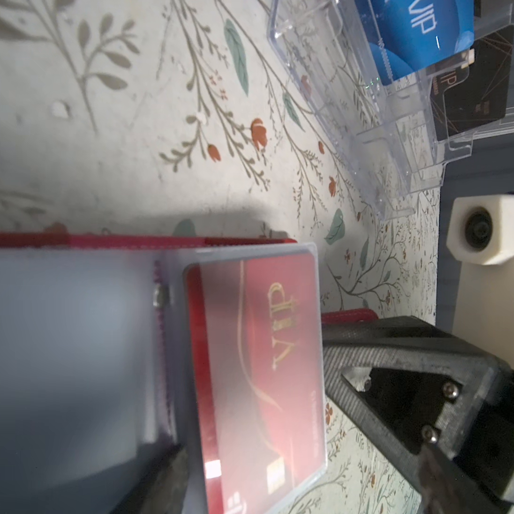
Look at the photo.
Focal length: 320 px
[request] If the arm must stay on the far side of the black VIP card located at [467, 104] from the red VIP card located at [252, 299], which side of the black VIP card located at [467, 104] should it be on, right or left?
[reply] right
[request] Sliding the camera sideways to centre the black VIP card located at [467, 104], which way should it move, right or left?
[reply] right
